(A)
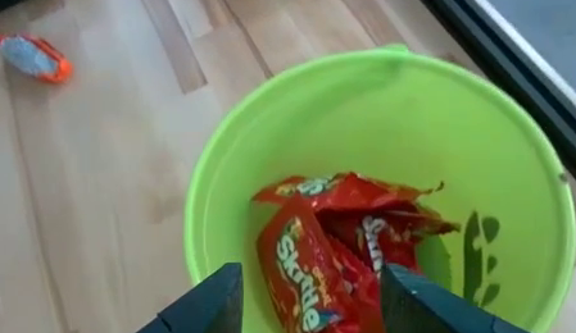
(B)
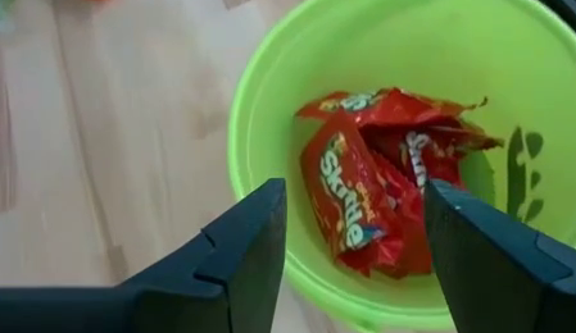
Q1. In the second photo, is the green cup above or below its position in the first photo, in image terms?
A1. Above

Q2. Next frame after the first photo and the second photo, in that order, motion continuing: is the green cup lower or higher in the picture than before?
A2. Higher

